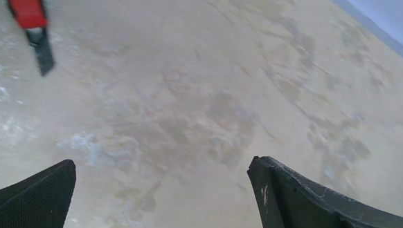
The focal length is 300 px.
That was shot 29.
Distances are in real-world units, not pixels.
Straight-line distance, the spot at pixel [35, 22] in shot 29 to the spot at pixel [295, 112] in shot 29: 33.5 cm.
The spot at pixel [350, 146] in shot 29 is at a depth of 46.0 cm.
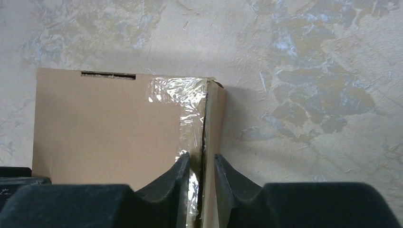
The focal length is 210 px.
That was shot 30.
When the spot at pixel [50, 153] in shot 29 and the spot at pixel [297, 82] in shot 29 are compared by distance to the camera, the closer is the spot at pixel [50, 153] in shot 29.
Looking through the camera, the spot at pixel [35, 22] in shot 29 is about 28.0 cm away.
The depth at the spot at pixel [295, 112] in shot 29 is 41.9 cm.
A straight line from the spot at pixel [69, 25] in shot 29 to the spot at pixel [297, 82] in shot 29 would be 30.2 cm long.
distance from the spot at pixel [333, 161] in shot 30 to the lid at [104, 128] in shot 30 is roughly 20.3 cm
